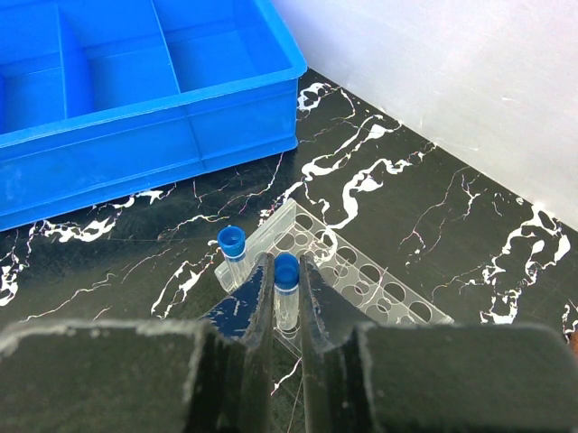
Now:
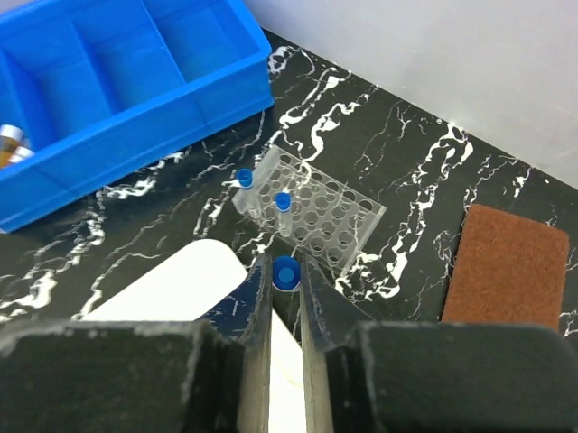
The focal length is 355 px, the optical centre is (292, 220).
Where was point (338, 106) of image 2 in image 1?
[382, 163]
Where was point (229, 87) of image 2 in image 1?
[241, 112]
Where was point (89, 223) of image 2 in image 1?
[5, 270]
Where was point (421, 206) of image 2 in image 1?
[497, 319]
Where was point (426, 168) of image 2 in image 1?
[504, 263]
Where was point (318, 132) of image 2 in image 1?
[352, 191]
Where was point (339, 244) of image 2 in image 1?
hidden
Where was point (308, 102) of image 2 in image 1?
[343, 151]
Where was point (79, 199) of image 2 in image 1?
[3, 233]
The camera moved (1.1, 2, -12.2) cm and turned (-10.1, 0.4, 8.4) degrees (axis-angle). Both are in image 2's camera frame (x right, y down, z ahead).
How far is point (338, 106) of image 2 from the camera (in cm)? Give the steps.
Match in image 1: (382, 163)
Lens distortion: small
With the camera's turn undone = (382, 163) rotated by (10.1, -0.4, -8.4) degrees = (369, 83)
Parallax in x = 369 − 338 = 31 px
Pixels from centre = 369 − 292 = 77 px
Depth = (focal length × move right − pixels from centre × move ahead) / parallax = (355 × 1.1 − 77 × (-12.2)) / 31 = (390.5 − (-939.4)) / 31 = 1329.9 / 31 = 42.9 cm
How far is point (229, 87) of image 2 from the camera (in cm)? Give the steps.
Match in image 1: (241, 112)
Lens distortion: small
With the camera's turn undone = (241, 112) rotated by (10.1, -0.4, -8.4) degrees = (214, 49)
Parallax in y = 49 − 87 = -38 px
Pixels from centre = 49 − 220 = -171 px
Depth = (focal length × move down − pixels from centre × move ahead) / parallax = (355 × 2 − (-171) × (-12.2)) / (-38) = (710 − 2086.2) / (-38) = -1376.2 / (-38) = 36.2 cm
